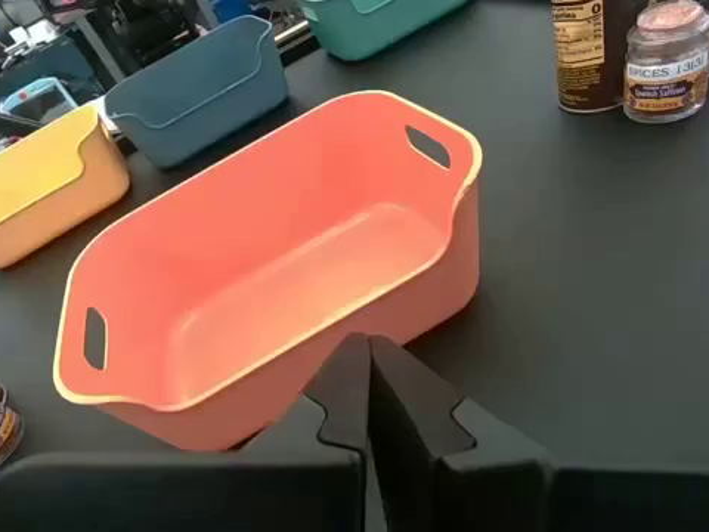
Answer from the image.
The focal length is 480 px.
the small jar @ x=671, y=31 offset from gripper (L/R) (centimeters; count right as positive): 17.5
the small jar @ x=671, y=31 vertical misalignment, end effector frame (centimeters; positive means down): -8.5
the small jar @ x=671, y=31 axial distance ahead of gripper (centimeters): 18.6
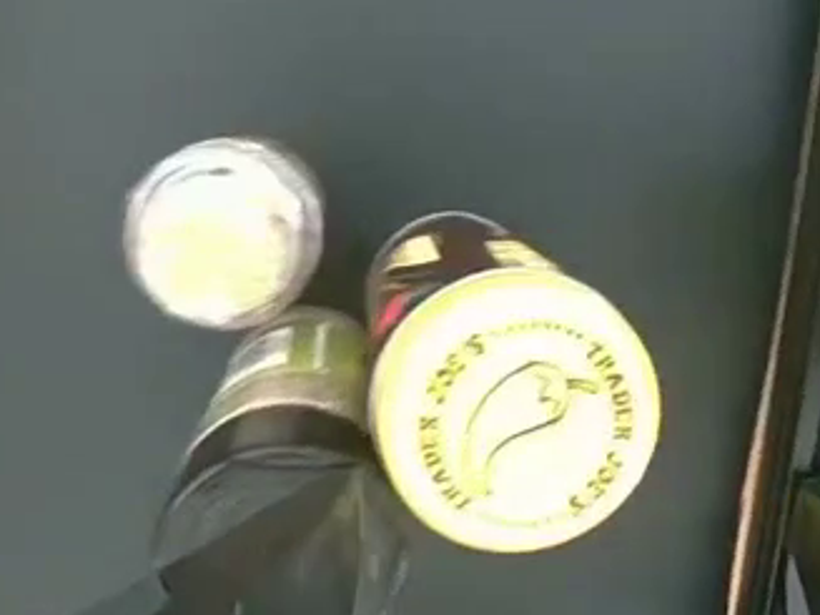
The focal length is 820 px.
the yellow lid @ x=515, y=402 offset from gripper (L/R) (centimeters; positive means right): -1.0
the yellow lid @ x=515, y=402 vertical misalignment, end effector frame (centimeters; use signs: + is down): -0.3
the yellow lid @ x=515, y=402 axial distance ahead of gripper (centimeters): 2.8
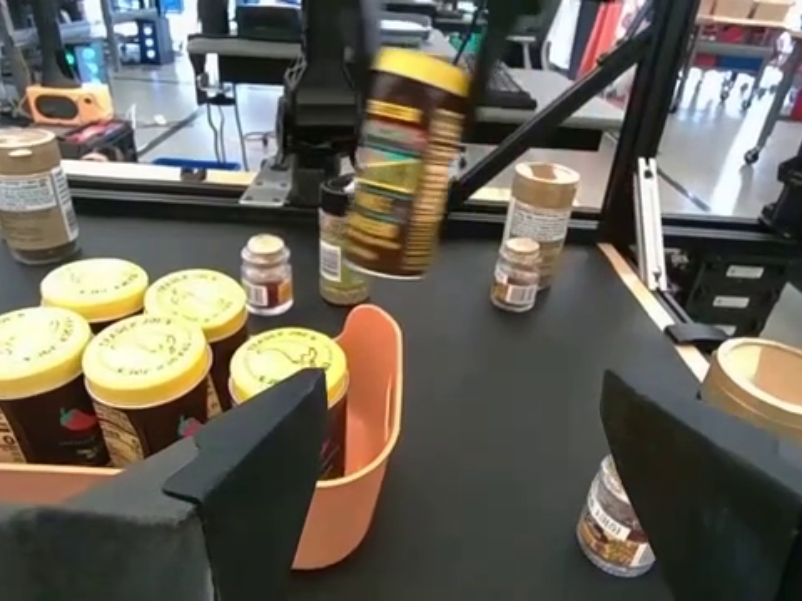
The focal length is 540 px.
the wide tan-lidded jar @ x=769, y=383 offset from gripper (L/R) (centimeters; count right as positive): 15.1
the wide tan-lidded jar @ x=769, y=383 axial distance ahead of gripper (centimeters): 12.1
